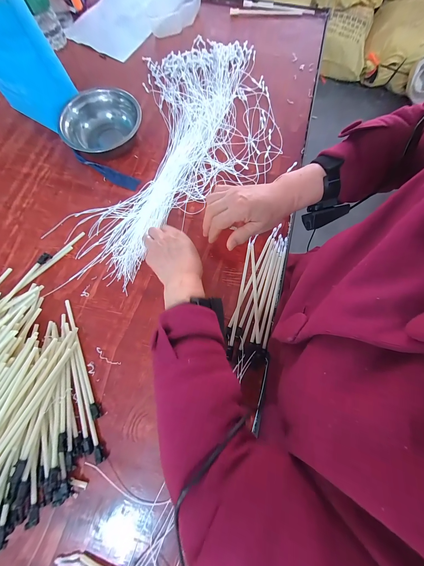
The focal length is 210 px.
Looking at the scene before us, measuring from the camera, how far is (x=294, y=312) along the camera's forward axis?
0.789ft

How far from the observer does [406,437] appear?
0.351 feet

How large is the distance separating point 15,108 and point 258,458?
2.603 feet

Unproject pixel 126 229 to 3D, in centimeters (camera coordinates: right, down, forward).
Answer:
(-16.2, -10.2, 39.7)

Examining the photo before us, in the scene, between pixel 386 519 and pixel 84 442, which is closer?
pixel 386 519

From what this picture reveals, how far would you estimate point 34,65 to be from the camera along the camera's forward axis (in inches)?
14.35

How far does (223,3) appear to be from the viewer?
582 millimetres

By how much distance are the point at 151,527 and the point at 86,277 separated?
15.20 inches

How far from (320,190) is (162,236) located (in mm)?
245

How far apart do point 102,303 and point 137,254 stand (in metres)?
0.106

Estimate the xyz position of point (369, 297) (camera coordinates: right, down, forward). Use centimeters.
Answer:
(11.5, 1.1, 15.3)

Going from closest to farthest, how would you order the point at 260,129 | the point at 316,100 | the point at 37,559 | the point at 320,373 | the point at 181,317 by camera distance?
the point at 320,373, the point at 181,317, the point at 37,559, the point at 260,129, the point at 316,100

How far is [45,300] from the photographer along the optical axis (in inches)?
14.57

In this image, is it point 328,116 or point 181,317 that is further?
point 328,116

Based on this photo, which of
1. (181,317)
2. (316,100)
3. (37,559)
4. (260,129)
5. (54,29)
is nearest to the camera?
(181,317)

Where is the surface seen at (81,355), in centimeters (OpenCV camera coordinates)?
(-21.4, 11.9, 34.3)

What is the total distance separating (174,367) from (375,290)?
19.1 centimetres

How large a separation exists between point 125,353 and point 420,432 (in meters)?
0.352

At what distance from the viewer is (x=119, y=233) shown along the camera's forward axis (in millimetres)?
400

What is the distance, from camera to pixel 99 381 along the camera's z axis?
336mm

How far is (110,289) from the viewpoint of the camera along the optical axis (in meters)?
0.376

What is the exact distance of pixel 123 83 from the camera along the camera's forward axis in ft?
1.716

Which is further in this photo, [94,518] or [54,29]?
[54,29]
